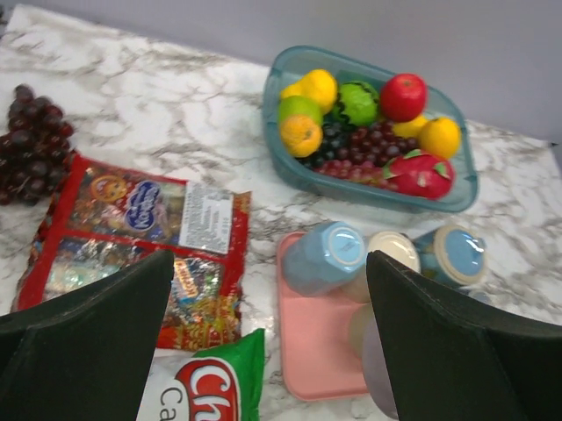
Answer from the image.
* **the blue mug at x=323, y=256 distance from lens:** 15.3 in
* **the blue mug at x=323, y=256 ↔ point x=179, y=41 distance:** 17.5 in
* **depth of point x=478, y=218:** 25.7 in
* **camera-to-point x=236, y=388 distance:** 13.0 in
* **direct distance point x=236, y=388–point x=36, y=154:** 13.4 in
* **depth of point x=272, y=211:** 20.2 in
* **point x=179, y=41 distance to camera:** 22.6 in
